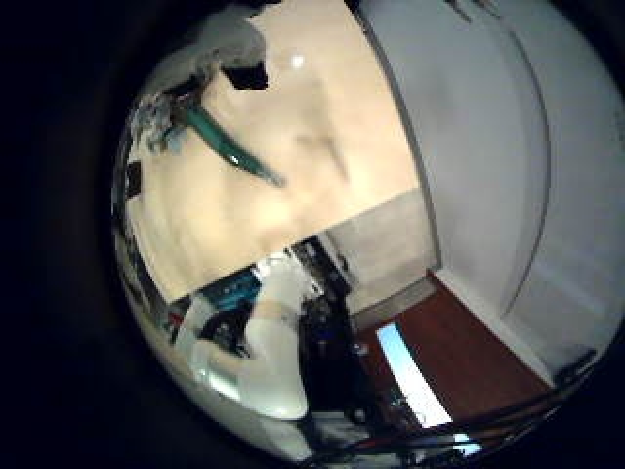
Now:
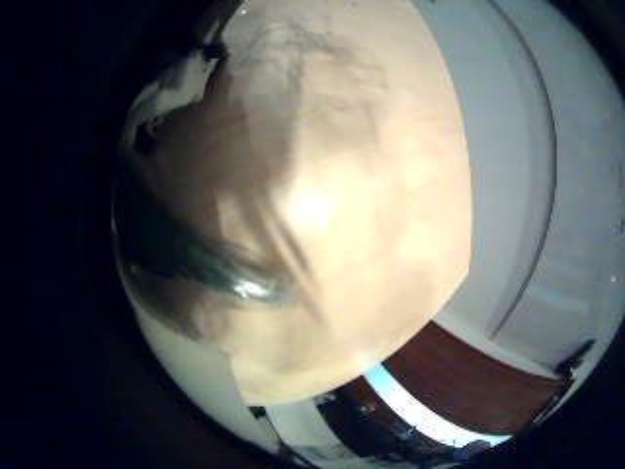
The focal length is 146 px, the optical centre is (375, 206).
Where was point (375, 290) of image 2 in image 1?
[329, 159]
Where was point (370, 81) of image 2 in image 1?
[324, 89]
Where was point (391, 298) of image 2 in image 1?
[338, 167]
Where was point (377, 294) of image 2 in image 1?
[331, 162]
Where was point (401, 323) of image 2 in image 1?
[348, 190]
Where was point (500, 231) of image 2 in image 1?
[504, 192]
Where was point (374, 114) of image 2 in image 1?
[326, 100]
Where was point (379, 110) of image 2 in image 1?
[328, 98]
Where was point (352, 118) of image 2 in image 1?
[318, 103]
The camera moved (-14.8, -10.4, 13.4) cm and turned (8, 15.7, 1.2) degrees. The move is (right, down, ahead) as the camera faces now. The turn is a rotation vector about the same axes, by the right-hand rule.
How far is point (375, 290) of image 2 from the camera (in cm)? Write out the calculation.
Same point in image 1: (329, 159)
Lens distortion: too large to triangulate
Depth ≈ 9.1 cm
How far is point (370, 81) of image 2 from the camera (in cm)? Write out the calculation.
Same point in image 1: (324, 89)
Lens distortion: too large to triangulate
Depth ≈ 6.8 cm
